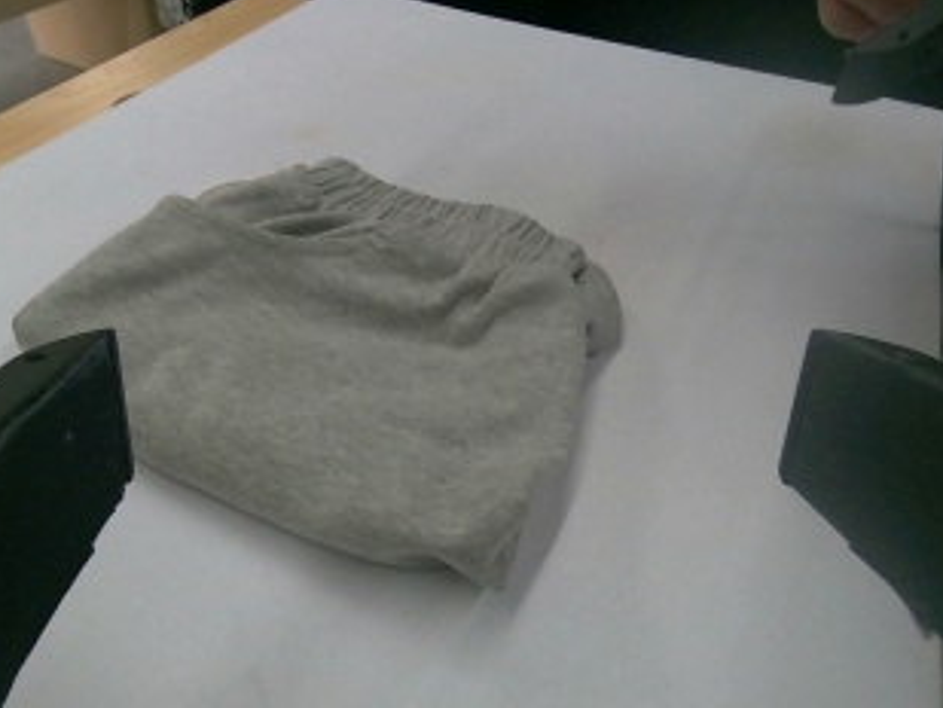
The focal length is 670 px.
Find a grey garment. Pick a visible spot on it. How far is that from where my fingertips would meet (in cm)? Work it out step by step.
Where the fingertips would meet: at (443, 353), depth ≈ 11.2 cm
Grey garment: at (358, 321), depth ≈ 28.6 cm
Ahead = object depth - fingertip depth = 28.6 - 11.2 = 17.4 cm
Right of the fingertips ≈ -2.1 cm
Down from the fingertips ≈ -1.1 cm
Distance = sqrt(ahead^2 + right^2 + down^2) = sqrt(17.4^2 + (-2.1)^2 + (-1.1)^2) = 17.6 cm
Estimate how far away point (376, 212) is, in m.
0.319
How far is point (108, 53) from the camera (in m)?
1.955
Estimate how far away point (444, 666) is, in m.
0.207
